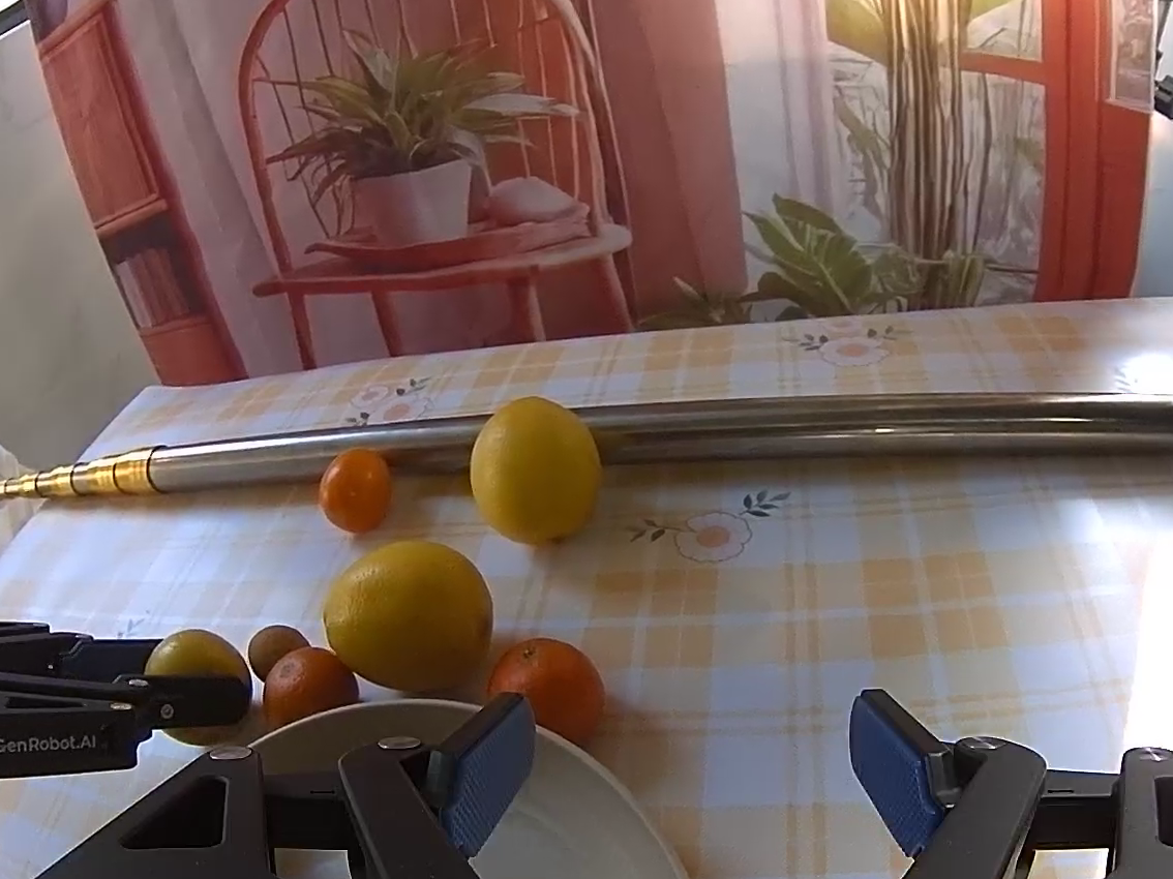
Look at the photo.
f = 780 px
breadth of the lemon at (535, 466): 5.3cm
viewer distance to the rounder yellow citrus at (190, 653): 24.2cm
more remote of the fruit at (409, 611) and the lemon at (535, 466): the lemon
